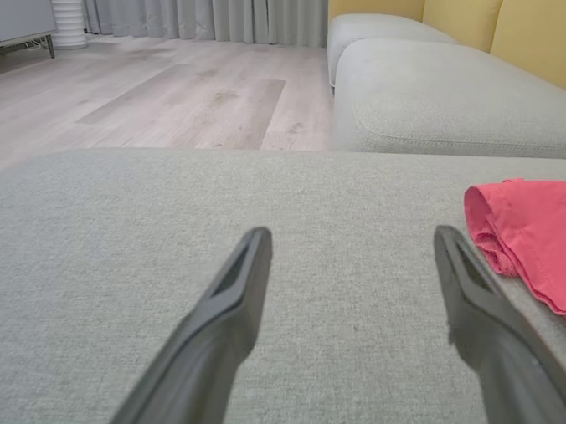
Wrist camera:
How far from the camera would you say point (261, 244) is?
9.8cm
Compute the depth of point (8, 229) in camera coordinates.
32.8cm
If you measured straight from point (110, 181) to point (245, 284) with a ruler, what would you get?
34.1cm
